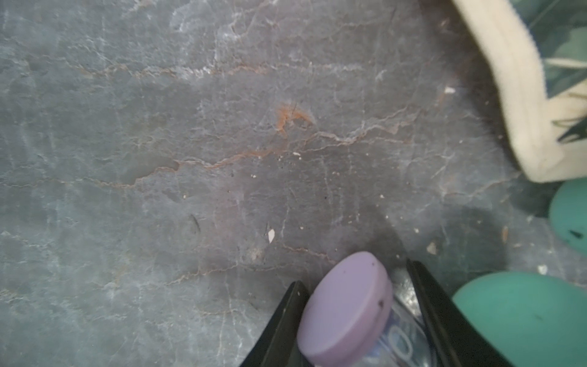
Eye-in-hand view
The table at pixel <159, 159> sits 89 millimetres from the camera.
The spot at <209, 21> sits 89 millimetres from the camera.
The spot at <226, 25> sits 90 millimetres from the camera.
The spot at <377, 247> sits 98 millimetres from the camera.
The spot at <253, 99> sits 92 millimetres from the camera.
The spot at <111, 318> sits 90 millimetres from the camera.
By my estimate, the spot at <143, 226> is 90 millimetres from the camera.
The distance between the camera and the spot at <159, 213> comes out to 90 millimetres.
